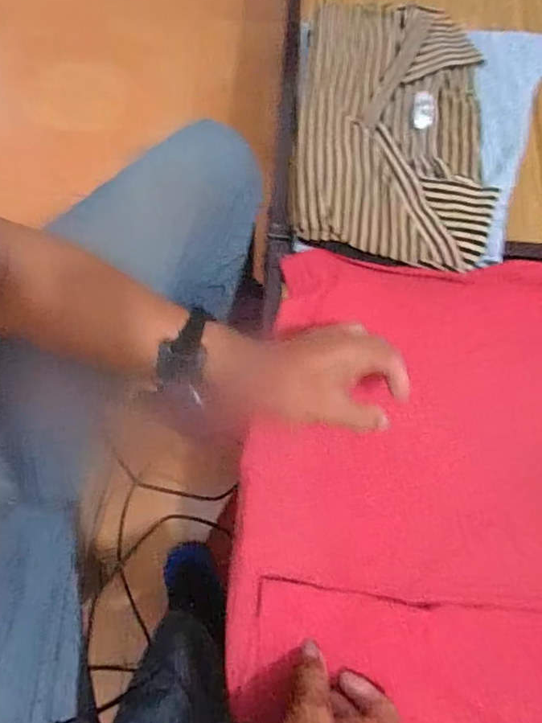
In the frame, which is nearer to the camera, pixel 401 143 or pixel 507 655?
pixel 507 655

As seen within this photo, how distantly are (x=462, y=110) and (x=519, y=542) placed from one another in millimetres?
452

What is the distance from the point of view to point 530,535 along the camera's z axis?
19.50 inches

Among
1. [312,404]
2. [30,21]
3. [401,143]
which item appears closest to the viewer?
[312,404]

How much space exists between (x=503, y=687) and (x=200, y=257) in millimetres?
485

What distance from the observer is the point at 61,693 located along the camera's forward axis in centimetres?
41.0

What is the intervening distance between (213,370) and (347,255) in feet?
0.729

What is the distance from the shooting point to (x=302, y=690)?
39.5cm

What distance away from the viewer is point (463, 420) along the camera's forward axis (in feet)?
1.697

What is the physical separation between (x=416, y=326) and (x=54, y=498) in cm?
39.9

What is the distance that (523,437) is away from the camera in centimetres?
51.9

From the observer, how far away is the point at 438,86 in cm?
51.8

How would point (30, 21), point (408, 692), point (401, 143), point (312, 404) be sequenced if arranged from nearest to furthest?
point (312, 404), point (408, 692), point (401, 143), point (30, 21)

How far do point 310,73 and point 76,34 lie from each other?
39.89 inches

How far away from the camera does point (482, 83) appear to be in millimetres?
528

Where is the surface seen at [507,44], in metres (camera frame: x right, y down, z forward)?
(0.286, -0.390, 0.556)

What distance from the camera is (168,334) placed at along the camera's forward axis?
35.1 cm

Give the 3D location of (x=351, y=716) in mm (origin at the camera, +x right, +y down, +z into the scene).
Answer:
(60, 274, 402)

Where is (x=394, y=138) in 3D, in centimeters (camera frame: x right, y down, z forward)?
(13.4, -25.1, 50.6)

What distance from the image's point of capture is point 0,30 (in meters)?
1.175

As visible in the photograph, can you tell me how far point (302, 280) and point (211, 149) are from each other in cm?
16.7

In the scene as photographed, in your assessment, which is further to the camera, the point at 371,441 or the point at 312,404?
the point at 371,441

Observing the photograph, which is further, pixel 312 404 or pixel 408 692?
pixel 408 692
